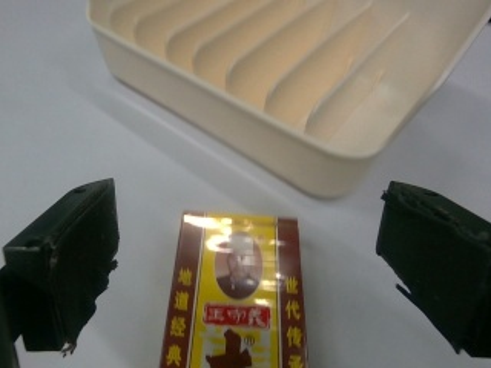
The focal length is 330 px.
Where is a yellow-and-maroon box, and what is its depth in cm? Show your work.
Location: (235, 310)
Opposite edges: (172, 289), (301, 289)
Size in pixels = 301 - 172 = 129 px
Actual size ~ 5.7 cm
Depth = focal length * actual size / size in pixels = 330 * 5.7 / 129 = 14.6 cm
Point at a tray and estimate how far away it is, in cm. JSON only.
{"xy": [301, 77], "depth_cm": 19.3}
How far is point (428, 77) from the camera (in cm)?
22.4
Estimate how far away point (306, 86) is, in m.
0.201
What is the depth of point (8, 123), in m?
0.245
